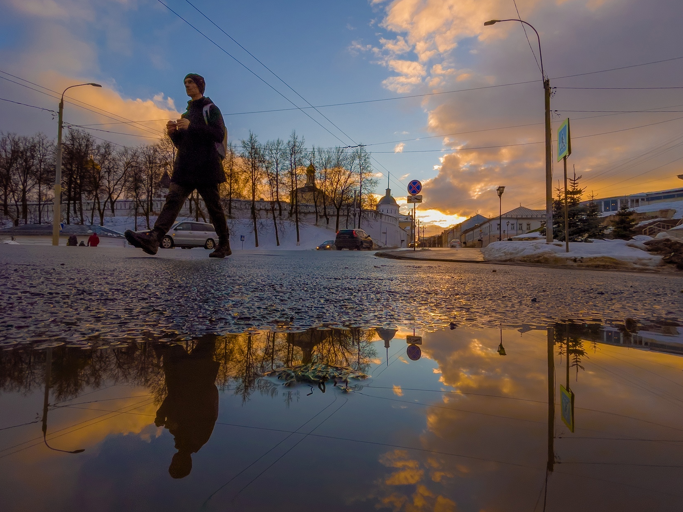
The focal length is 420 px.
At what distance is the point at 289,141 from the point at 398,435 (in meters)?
54.3

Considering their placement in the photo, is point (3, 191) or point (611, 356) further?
point (3, 191)

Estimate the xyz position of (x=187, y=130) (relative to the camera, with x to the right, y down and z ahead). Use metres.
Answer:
(-2.28, -1.87, 6.25)

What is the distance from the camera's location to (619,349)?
79.5 inches

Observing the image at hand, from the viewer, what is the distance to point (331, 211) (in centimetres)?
6383

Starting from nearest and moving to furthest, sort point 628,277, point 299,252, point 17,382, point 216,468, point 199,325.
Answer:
point 216,468 → point 17,382 → point 199,325 → point 628,277 → point 299,252

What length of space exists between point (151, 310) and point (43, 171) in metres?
53.9

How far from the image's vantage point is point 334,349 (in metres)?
1.94

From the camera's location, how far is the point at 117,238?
104 ft

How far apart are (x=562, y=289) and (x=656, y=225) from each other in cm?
4442

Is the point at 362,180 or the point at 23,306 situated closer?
the point at 23,306

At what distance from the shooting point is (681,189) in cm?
7231

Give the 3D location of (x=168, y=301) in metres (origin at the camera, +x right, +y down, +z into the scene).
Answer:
(-1.25, 0.33, 3.09)

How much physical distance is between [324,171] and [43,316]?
55.1 m

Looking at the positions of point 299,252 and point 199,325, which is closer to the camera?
point 199,325

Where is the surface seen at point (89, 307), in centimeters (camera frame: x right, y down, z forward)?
(-164, 33, 279)

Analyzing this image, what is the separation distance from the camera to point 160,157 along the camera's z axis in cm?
4760

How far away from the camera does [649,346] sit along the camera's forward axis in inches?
82.3

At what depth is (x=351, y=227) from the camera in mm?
62754

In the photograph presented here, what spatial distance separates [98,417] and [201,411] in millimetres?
251

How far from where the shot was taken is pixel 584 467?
2.86 ft

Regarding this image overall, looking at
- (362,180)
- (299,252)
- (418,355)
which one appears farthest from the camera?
(362,180)

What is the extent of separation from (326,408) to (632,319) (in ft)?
8.70
